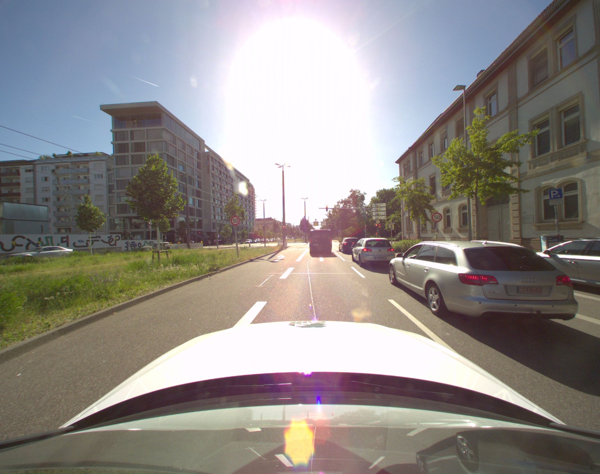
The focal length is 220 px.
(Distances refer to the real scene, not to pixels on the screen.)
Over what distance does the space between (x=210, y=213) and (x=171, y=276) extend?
73052 millimetres

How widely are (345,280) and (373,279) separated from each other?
101cm

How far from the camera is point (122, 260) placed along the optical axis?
60.0 feet

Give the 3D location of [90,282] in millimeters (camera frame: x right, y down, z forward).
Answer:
(-6158, 1331, 6476)

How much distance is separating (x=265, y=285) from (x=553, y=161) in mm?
15817

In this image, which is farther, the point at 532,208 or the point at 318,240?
the point at 318,240

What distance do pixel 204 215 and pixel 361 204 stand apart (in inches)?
2124

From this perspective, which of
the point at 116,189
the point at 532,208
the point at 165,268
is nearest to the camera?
the point at 165,268

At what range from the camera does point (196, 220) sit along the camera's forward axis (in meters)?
75.1

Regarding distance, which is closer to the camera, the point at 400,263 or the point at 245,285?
the point at 400,263

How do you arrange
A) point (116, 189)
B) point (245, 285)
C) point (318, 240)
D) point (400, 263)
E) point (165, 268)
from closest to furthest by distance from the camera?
point (400, 263), point (245, 285), point (165, 268), point (318, 240), point (116, 189)

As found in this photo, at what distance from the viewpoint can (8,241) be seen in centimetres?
2448

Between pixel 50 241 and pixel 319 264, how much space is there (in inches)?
1408

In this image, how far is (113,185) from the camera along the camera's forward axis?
57616 mm

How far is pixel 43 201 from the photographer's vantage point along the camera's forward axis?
6411cm

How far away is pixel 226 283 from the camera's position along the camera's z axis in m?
7.47

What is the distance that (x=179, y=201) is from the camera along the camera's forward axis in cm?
1120

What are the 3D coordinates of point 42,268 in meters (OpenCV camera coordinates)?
(-16.52, 2.04, 14.17)

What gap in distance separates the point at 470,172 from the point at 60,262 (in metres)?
29.2

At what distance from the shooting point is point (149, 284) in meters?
7.10

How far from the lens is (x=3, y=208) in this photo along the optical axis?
36456 millimetres

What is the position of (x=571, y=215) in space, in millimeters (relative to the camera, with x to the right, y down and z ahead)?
(13311, -999, 11164)

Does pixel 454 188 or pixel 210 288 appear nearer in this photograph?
pixel 210 288
